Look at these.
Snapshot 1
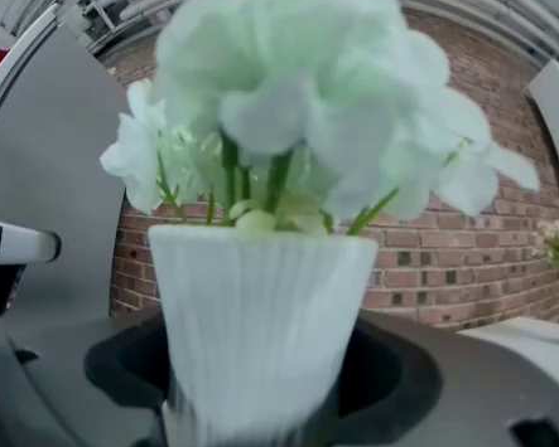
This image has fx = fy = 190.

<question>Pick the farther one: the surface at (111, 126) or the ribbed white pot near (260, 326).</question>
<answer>surface at (111, 126)</answer>
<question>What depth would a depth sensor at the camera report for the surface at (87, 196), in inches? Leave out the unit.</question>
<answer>16.2</answer>
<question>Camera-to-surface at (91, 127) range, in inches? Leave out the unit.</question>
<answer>14.8</answer>
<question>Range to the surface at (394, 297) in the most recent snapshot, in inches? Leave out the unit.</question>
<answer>19.9</answer>
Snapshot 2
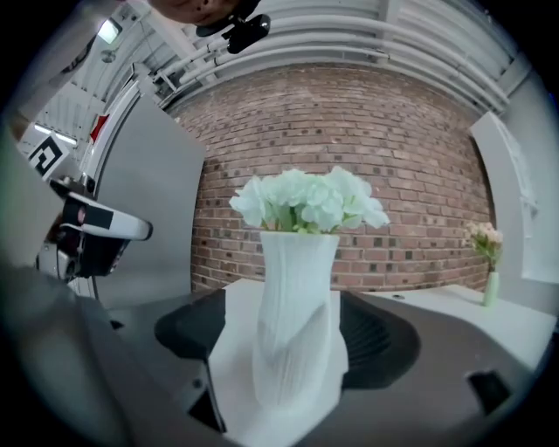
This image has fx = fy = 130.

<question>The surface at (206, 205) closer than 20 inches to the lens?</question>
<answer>Nope</answer>
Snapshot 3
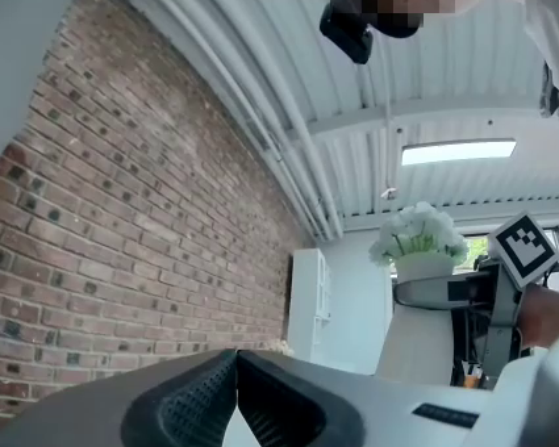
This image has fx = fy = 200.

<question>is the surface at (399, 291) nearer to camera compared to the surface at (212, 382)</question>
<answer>Nope</answer>
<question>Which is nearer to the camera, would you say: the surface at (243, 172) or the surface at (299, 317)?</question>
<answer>surface at (243, 172)</answer>
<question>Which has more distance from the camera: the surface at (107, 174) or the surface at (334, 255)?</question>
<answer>surface at (334, 255)</answer>
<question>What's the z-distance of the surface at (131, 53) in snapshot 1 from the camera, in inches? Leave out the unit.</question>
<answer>32.7</answer>
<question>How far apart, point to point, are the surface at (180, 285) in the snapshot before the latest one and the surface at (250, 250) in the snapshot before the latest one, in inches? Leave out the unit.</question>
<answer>17.4</answer>
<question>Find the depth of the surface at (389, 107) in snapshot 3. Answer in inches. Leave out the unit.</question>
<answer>57.1</answer>
